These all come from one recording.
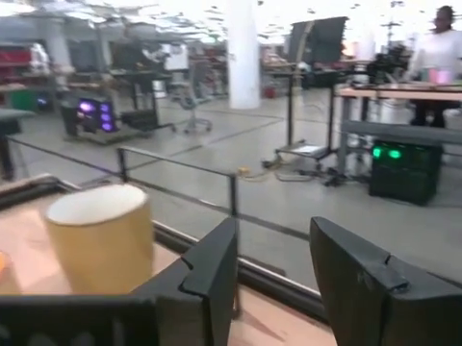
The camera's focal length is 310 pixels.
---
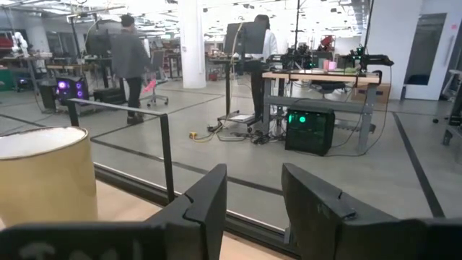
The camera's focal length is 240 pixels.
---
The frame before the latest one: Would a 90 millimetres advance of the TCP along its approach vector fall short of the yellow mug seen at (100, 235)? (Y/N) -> Y
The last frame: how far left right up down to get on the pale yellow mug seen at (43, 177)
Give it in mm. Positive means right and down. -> (-182, 58)
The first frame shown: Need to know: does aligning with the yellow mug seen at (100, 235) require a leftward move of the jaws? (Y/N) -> Y
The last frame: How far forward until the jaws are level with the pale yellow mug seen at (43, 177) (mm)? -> 87
